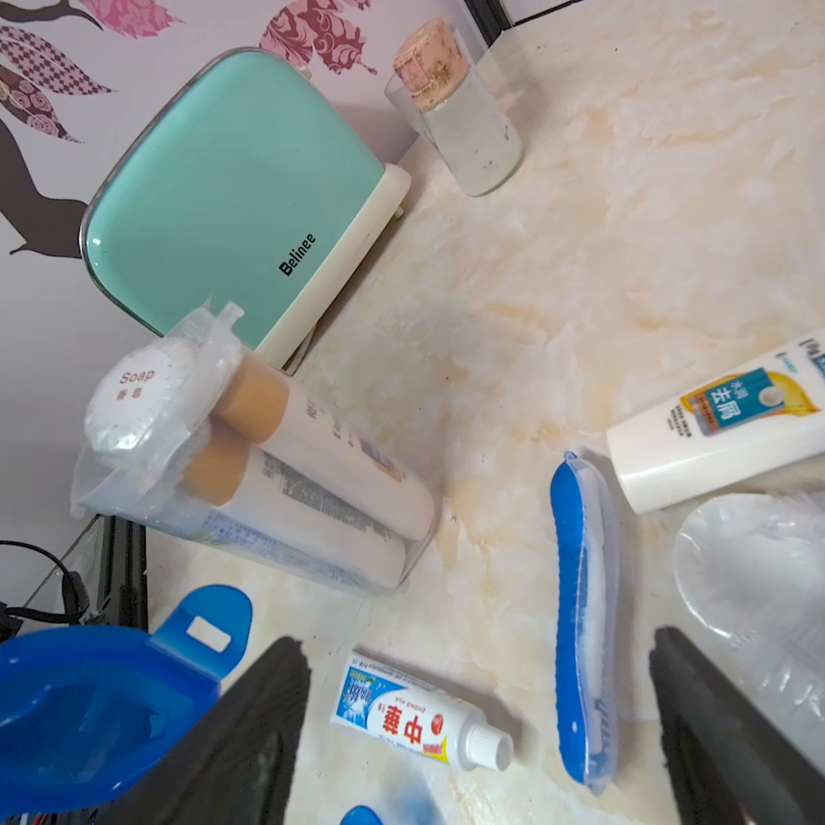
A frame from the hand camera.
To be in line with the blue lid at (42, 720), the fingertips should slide 13.6 cm left.
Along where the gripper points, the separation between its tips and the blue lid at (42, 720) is 2.3 cm.
